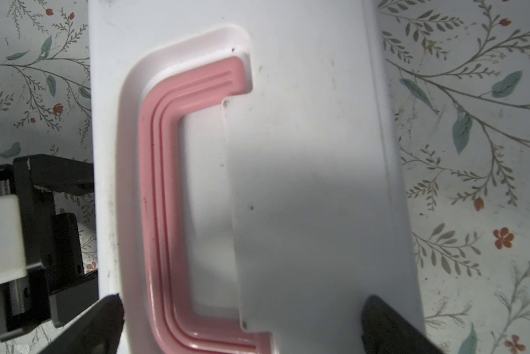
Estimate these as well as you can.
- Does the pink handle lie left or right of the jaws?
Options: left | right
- left
